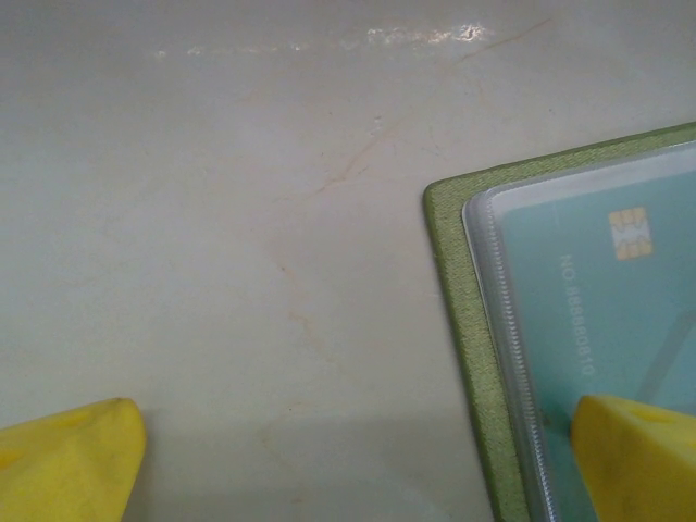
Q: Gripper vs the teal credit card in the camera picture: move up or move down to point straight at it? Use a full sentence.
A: For the jaws to point directly at the teal credit card, the camera frame direction is up.
